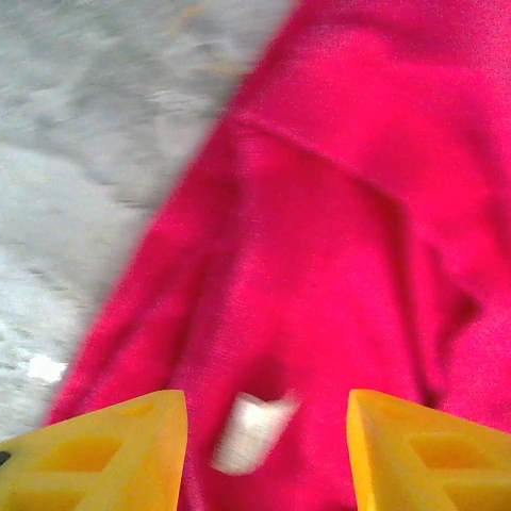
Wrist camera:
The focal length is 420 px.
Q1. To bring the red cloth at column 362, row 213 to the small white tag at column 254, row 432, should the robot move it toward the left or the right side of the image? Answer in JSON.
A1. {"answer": "left"}

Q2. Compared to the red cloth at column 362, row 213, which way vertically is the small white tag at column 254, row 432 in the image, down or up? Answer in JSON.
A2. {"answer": "down"}

